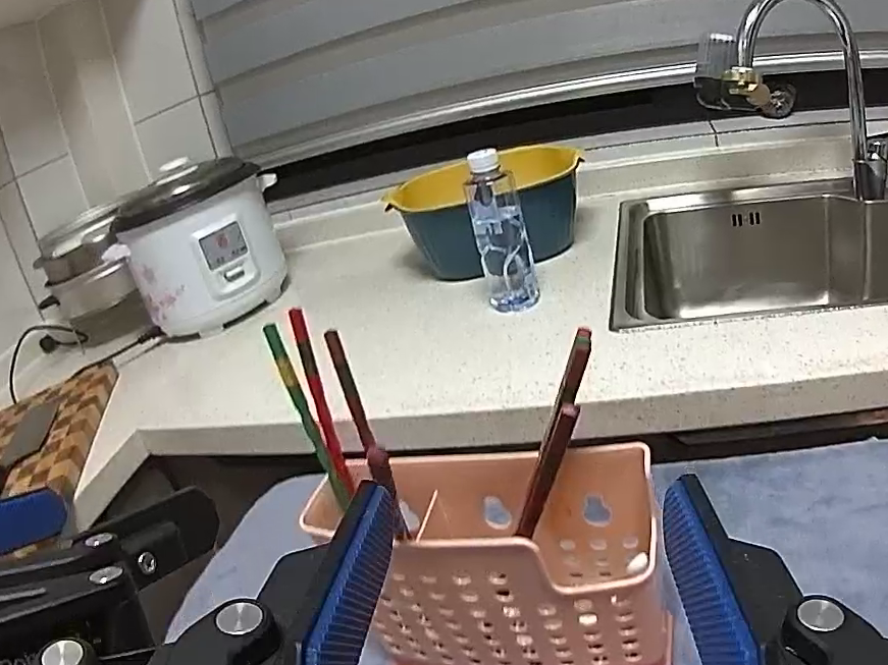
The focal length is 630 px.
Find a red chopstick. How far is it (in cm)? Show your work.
Location: (300, 327)
Opposite edges: (293, 308), (340, 473)
Size in pixels = √((340 - 293)² + (473 - 308)²) = 172 px
Real size ≈ 10.1 cm
Distance from the camera = focal length · real size / size in pixels = 630 · 10.1 / 172 = 37.0 cm
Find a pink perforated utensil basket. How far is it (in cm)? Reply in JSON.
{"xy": [481, 607], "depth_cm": 30.5}
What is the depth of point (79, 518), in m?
0.540
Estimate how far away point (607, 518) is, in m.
0.340
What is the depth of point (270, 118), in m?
1.083
